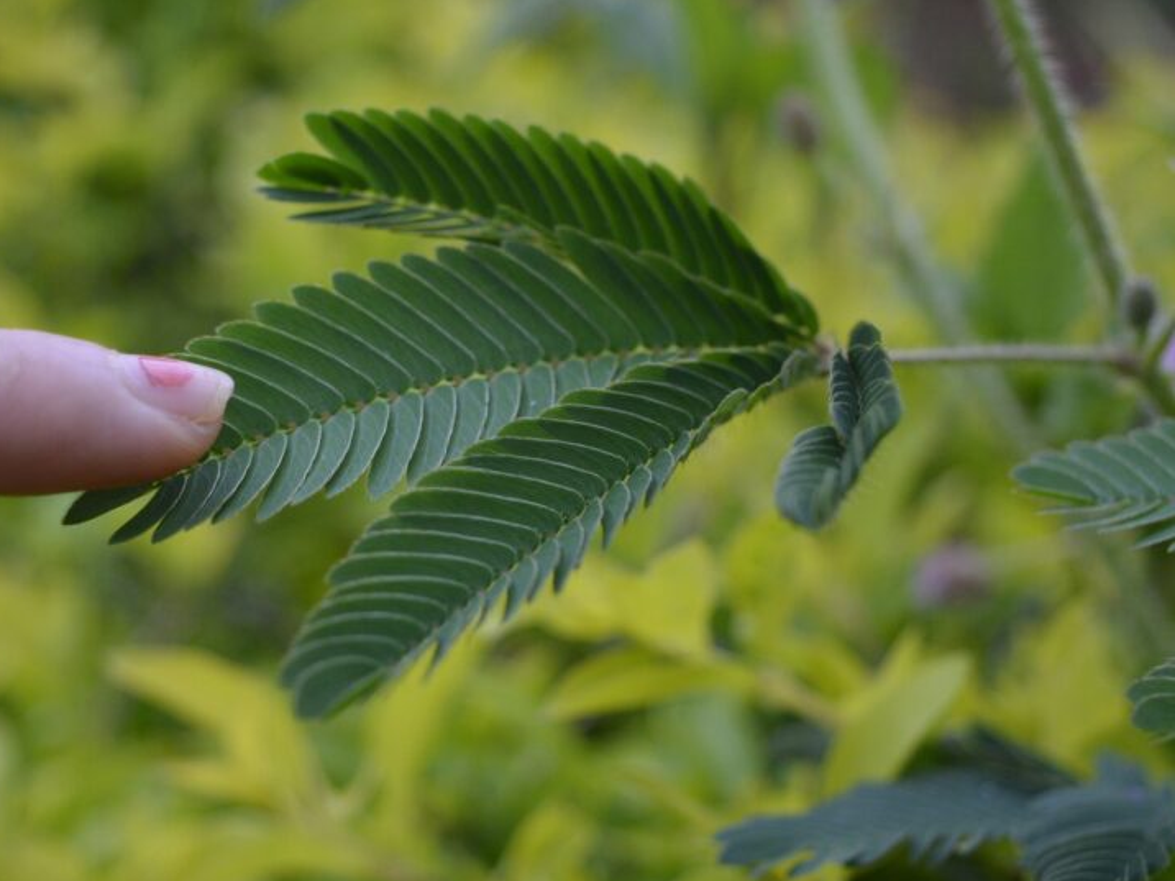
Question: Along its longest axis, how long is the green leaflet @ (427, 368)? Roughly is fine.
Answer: ~0.05 m

